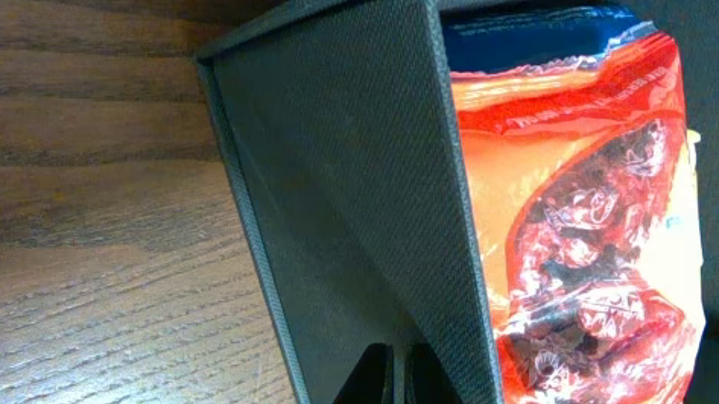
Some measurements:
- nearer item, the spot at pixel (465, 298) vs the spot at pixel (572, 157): spot at pixel (465, 298)
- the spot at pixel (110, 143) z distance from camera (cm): 12
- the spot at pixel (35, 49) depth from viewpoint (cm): 11
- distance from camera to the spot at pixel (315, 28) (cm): 9
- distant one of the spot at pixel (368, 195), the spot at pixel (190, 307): spot at pixel (190, 307)
